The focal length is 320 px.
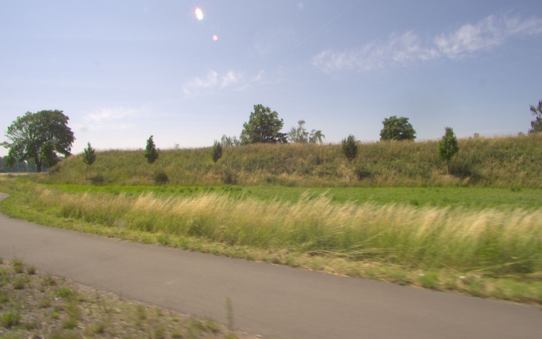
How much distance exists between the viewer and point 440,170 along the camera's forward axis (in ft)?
125

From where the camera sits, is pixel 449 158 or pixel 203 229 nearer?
pixel 203 229

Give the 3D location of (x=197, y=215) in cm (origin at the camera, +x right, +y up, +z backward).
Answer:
(-220, -134, -954)

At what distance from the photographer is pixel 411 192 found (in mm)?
29197

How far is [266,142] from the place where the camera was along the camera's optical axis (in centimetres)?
5852

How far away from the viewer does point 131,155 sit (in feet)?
173

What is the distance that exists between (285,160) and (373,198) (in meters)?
24.0

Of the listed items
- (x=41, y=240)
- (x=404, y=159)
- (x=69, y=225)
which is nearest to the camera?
(x=41, y=240)

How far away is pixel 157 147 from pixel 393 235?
52.3m

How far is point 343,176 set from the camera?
40.6m

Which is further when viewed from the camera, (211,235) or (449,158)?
(449,158)

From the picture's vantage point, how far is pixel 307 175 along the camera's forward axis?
41.5 m

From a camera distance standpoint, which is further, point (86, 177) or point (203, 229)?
point (86, 177)

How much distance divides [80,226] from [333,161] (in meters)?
35.9

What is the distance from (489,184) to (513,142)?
9744 mm

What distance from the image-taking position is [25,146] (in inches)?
3092

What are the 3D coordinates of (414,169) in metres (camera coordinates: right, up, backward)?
(17.76, 0.00, -38.84)

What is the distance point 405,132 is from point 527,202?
130ft

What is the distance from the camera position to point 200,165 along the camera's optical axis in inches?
1851

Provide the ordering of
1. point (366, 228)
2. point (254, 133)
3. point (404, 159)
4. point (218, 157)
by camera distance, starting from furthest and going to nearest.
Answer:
1. point (254, 133)
2. point (218, 157)
3. point (404, 159)
4. point (366, 228)

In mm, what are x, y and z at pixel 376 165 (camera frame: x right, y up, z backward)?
(13823, 494, -41151)

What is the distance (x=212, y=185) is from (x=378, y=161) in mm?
22238

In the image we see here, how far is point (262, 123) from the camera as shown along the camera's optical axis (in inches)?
2376
